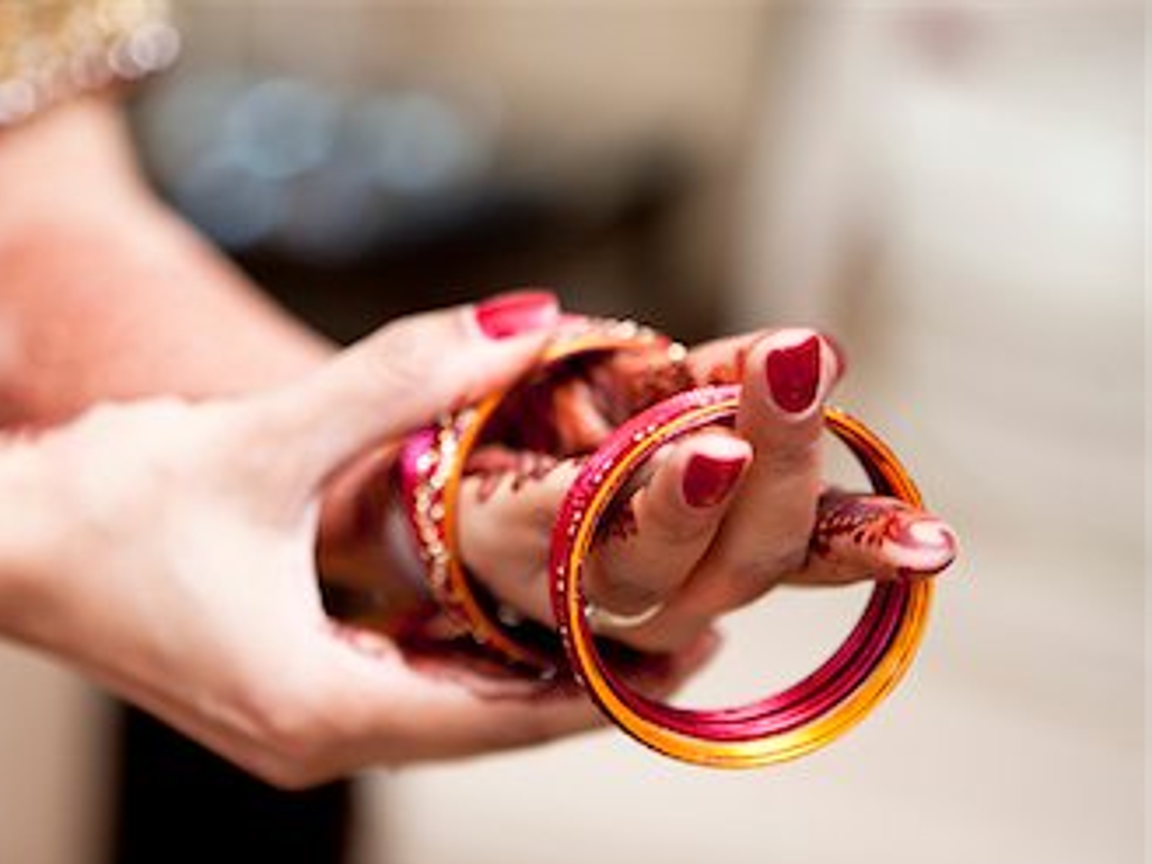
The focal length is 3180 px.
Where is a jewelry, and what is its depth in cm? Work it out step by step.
Location: (775, 711)
Edge pixels: (583, 470), (859, 718)
Apparent size = sqrt((859 - 583)**2 + (718 - 470)**2) = 371 px
Real size ~ 6.8 cm
Distance from the camera = focal length * real size / apparent size = 3180 * 6.8 / 371 = 58.3 cm
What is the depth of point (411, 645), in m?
0.66
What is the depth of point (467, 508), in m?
0.63
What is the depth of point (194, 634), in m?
0.64
